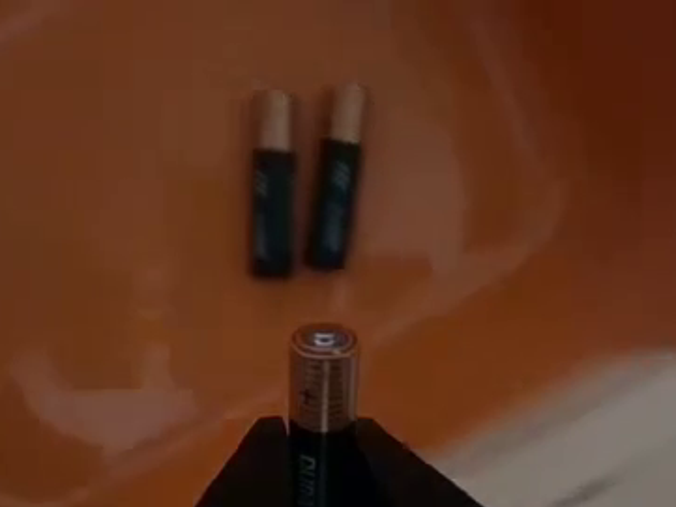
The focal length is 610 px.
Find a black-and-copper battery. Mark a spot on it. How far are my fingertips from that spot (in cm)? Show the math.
Where the fingertips would meet: at (313, 448), depth ≈ 11.0 cm
Black-and-copper battery: at (330, 234), depth ≈ 14.9 cm
Ahead = object depth - fingertip depth = 14.9 - 11.0 = 3.9 cm
Right of the fingertips ≈ 0.8 cm
Down from the fingertips ≈ -4.5 cm
Total distance = sqrt(ahead^2 + right^2 + down^2) = sqrt(3.9^2 + 0.8^2 + (-4.5)^2) = 6.0 cm
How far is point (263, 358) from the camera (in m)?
0.16
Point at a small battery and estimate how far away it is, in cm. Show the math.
Location: (272, 242)
Edge pixels: (271, 276), (276, 91)
Size in pixels = sqrt((276 - 271)^2 + (276 - 91)^2) = 185 px
Actual size ≈ 4.4 cm
Depth = focal length * actual size / size in pixels = 610 * 4.4 / 185 = 14.5 cm
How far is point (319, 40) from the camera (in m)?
0.14
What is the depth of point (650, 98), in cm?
14.9
